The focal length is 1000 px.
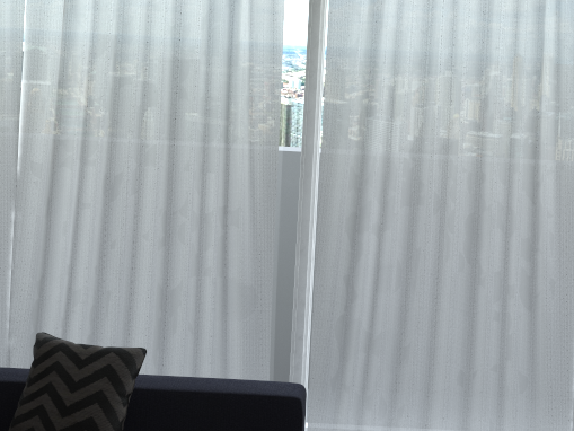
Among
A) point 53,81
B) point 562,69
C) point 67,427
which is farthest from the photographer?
point 53,81

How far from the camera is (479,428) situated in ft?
14.2

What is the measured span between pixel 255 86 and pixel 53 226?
103cm

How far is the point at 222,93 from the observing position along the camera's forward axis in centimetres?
427

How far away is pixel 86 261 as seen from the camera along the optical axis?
443 centimetres

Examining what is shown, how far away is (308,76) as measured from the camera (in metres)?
4.29

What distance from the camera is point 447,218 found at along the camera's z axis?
4192 mm

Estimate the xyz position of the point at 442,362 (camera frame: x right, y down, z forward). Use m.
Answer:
(0.66, 0.62, 4.30)

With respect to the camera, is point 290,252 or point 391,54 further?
point 290,252

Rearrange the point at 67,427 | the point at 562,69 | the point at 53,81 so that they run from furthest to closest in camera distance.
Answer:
the point at 53,81 > the point at 562,69 > the point at 67,427

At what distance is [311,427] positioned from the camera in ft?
14.3

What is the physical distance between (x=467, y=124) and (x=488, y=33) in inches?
15.7

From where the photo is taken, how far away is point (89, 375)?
3.67 meters

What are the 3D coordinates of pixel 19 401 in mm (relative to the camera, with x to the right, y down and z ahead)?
(-921, 631, 3674)

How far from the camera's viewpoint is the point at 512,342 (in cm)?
427

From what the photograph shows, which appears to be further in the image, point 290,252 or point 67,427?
point 290,252

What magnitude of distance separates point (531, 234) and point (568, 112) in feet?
1.76

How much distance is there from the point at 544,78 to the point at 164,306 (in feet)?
6.14

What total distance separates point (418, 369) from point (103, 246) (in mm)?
1431

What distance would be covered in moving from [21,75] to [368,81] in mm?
1527

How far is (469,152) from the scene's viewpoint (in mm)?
4152

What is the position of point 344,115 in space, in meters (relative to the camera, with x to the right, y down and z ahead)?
(0.24, -0.42, 4.19)

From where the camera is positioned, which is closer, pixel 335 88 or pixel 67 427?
pixel 67 427
